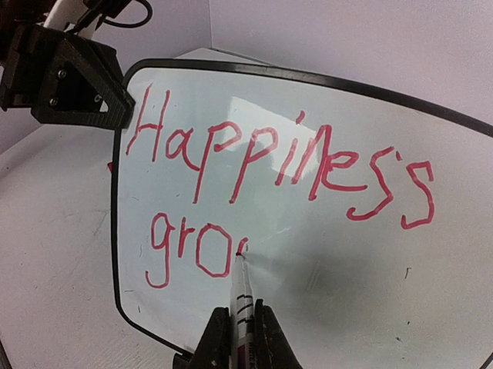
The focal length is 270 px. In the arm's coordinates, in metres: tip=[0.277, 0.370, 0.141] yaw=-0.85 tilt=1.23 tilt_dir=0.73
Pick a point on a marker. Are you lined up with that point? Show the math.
Marker: pixel (242, 307)
Where the gripper would land if it went straight down: (246, 359)
Gap right in the image ~ -0.002 m
Gap up in the image ~ 0.001 m
Image right, in the arm's axes = (cos(yaw), sin(yaw)) = (cos(-0.85), sin(-0.85)) = (0.660, -0.751)
Image up, in the arm's axes = (-sin(yaw), cos(yaw)) = (0.751, 0.660)
Move = gap right * image right + gap up * image up = -0.002 * (0.660, -0.751) + 0.001 * (0.751, 0.660) = (-0.001, 0.002) m
New position = tip + move = (0.277, 0.370) + (-0.001, 0.002) = (0.276, 0.372) m
Distance to move = sqrt((-0.001)**2 + 0.002**2) = 0.002 m
Lined up (within 0.02 m)? 0.002 < 0.02, so yes
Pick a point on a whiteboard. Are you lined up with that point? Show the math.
Whiteboard: pixel (353, 184)
Where the gripper would land if it went straight down: (246, 359)
Gap right in the image ~ 0.051 m
Gap up in the image ~ 0.054 m
Image right, in the arm's axes = (cos(yaw), sin(yaw)) = (cos(-0.85), sin(-0.85)) = (0.660, -0.751)
Image up, in the arm's axes = (-sin(yaw), cos(yaw)) = (0.751, 0.660)
Move = gap right * image right + gap up * image up = 0.051 * (0.660, -0.751) + 0.054 * (0.751, 0.660) = (0.074, -0.003) m
New position = tip + move = (0.277, 0.370) + (0.074, -0.003) = (0.351, 0.367) m
Distance to move = sqrt(0.074**2 + (-0.003)**2) = 0.074 m
Lined up (within 0.02 m)? 0.074 >= 0.02, so no
